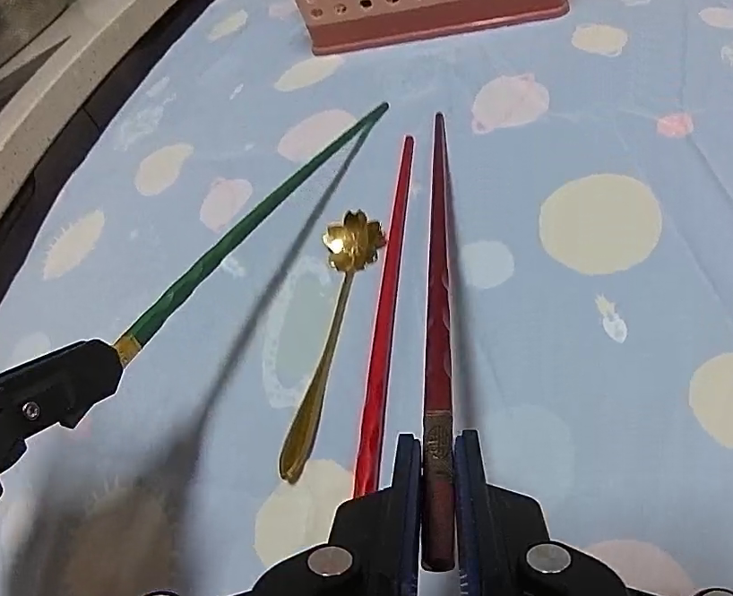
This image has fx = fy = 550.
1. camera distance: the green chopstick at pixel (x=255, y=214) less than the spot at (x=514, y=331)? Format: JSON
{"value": false}
